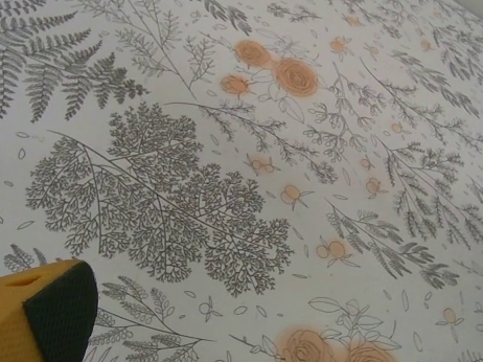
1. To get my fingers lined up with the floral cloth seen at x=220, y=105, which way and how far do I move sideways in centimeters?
About 5.1 cm left.
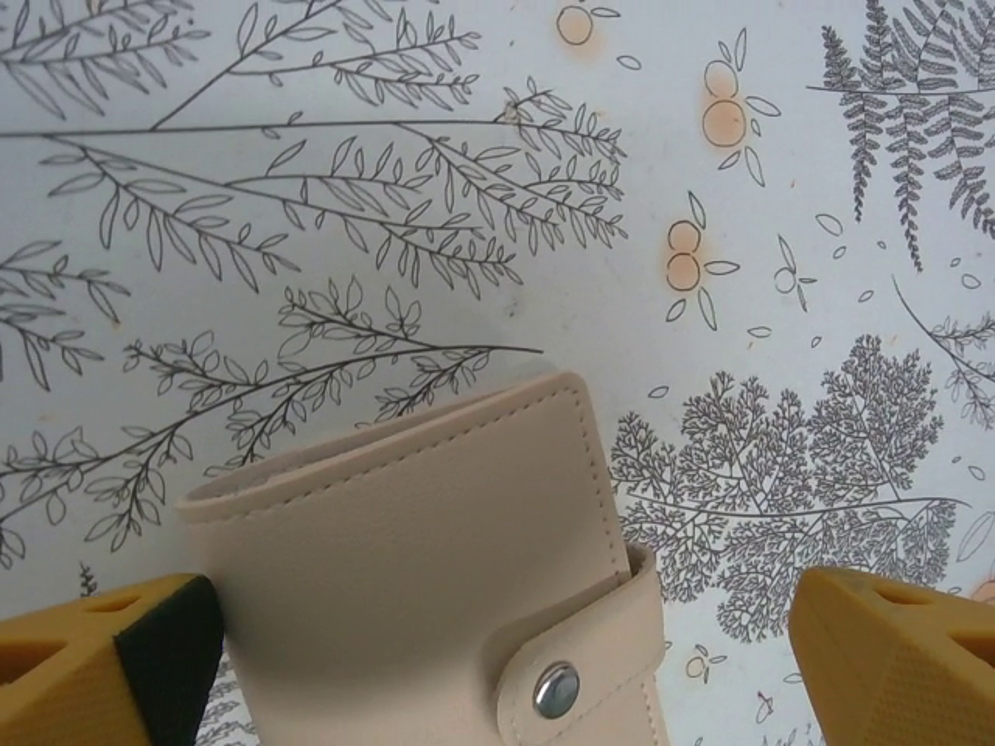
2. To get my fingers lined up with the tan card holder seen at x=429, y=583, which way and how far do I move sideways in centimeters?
About 1.2 cm left.
